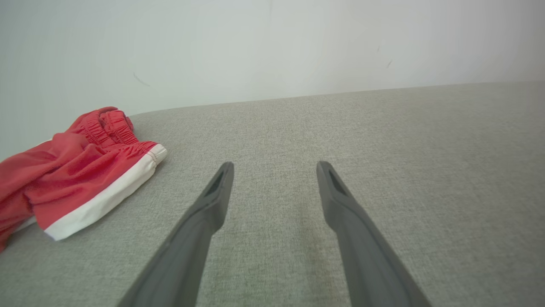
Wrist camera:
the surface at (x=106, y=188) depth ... 0.166 m
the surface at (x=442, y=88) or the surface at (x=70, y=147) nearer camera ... the surface at (x=70, y=147)
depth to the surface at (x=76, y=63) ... 0.446 m
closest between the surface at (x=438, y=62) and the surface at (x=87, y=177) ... the surface at (x=87, y=177)
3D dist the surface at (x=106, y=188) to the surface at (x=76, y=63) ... 0.485 m
